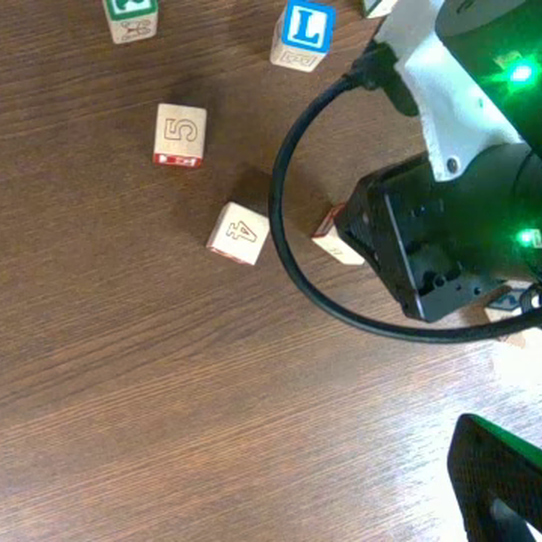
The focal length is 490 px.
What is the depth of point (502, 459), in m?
0.079
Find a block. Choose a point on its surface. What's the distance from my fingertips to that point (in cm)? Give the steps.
Where the fingertips would meet: pixel (208, 445), depth ≈ 9.5 cm
Block: pixel (237, 240), depth ≈ 30.3 cm
Forward = object depth - fingertip depth = 30.3 - 9.5 = 20.8 cm
Right of the fingertips ≈ 1.5 cm
Down from the fingertips ≈ -5.3 cm
Total distance = sqrt(forward^2 + right^2 + down^2) = sqrt(20.8^2 + 1.5^2 + (-5.3)^2) = 21.5 cm
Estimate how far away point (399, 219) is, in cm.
20.4
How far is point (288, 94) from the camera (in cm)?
33.8
